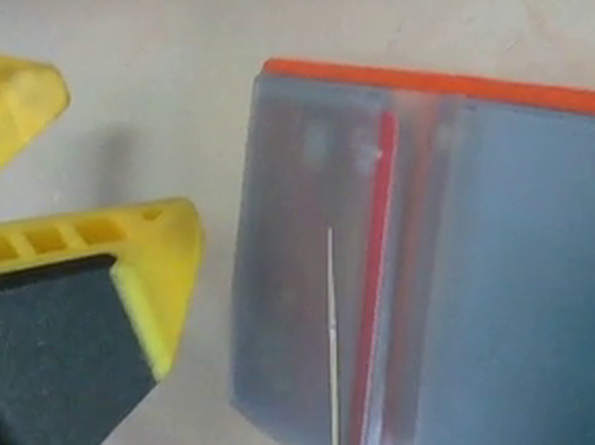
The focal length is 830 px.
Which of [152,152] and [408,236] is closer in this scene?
[408,236]

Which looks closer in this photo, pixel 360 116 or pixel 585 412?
pixel 585 412

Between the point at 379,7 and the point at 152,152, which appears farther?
the point at 152,152

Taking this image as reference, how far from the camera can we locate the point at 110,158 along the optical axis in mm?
310

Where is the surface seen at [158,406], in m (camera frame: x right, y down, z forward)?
(-0.049, 0.065, 0.293)

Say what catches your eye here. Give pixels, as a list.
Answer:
- thin card (333, 338)
- clear sleeve (541, 318)

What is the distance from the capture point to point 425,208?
18.6cm

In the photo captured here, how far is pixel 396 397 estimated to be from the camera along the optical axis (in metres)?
0.19

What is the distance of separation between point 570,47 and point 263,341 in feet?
0.40

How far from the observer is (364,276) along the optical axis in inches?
7.96

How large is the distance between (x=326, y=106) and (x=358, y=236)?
0.04 meters

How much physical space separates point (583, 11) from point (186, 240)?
100 millimetres

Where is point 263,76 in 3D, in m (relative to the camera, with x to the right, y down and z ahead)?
(-0.009, -0.041, 0.231)

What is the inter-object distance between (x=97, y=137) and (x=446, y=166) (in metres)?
0.17

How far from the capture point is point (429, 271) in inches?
7.30

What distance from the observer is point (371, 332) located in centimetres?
20.0

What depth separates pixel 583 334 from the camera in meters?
0.15

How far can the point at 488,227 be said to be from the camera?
172mm
